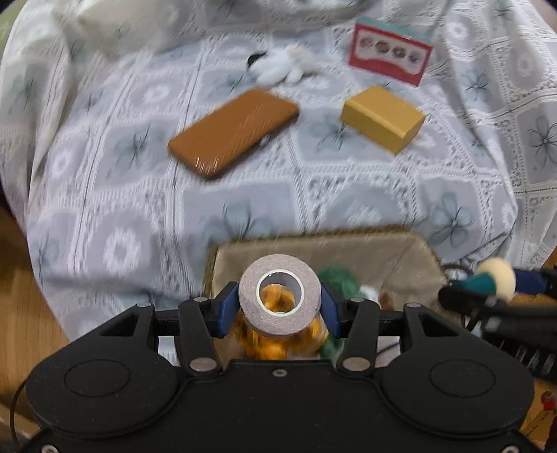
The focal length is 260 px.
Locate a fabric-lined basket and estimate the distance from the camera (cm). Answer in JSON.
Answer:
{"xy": [411, 251], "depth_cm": 26.5}

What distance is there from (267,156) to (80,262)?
8.96 inches

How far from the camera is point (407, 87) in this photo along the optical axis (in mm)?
371

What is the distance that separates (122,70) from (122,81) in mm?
59

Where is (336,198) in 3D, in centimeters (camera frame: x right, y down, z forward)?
(5.3, -2.8, 24.3)

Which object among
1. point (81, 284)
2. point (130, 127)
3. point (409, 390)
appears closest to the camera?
point (409, 390)

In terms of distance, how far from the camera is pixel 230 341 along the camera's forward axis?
0.645 ft

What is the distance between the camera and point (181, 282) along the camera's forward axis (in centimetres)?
23.8

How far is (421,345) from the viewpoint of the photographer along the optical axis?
0.202 ft

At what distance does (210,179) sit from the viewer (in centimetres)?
24.3

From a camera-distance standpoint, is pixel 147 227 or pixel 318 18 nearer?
pixel 147 227

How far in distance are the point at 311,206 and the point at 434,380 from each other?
20.1 centimetres

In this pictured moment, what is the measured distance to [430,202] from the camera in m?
0.253

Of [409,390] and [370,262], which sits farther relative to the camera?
[370,262]

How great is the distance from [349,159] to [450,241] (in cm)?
15.8

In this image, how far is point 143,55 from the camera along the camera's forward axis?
0.387 meters

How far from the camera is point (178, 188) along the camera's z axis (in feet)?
0.773

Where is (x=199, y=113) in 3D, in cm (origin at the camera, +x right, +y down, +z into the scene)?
(-10.4, -14.6, 29.7)
